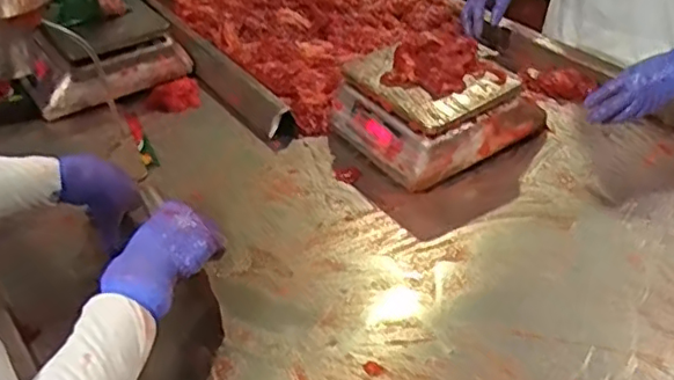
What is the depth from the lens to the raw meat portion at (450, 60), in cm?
98.2
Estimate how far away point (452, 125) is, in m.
0.982
